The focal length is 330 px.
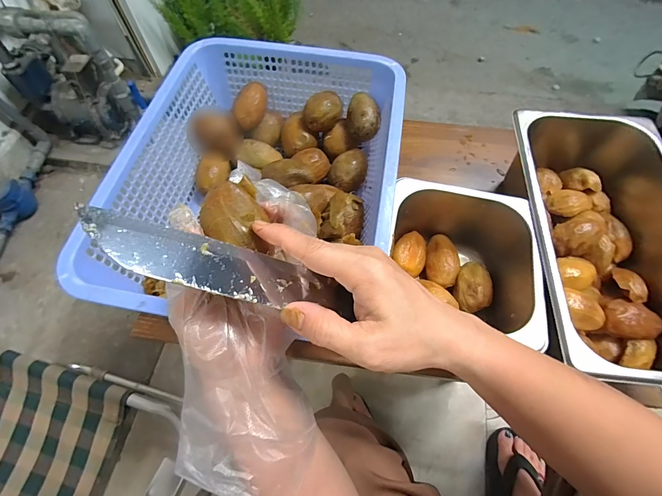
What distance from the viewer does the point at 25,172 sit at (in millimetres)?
1010

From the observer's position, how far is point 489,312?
0.368 metres

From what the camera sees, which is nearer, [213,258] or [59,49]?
[213,258]

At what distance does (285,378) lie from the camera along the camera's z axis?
256 mm

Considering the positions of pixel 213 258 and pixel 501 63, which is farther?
pixel 501 63

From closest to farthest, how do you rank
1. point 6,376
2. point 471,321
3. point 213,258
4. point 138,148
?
1. point 213,258
2. point 471,321
3. point 138,148
4. point 6,376

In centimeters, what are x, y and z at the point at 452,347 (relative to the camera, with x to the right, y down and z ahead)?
(7.3, 6.0, 19.8)

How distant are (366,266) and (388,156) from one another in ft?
0.667

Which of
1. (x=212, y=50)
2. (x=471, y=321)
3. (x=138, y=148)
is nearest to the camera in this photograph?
(x=471, y=321)

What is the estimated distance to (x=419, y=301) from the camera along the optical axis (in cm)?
19.9

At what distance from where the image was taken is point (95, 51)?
849 mm

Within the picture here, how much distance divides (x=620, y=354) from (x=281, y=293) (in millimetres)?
388

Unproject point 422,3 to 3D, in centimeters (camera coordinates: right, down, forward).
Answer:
(54.6, -146.4, 197.5)

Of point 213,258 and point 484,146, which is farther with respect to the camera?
point 484,146

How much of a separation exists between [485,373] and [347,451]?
197mm

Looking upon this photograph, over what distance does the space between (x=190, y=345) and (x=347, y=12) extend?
2.546 metres

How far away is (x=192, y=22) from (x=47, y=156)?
2.350ft

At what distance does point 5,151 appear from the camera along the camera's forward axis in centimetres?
99.4

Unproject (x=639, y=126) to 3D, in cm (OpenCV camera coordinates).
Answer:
(38.4, -15.1, 41.0)

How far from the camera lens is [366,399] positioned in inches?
31.49

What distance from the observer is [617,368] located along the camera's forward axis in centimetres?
27.7

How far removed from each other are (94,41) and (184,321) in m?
0.992

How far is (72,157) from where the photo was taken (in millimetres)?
1094
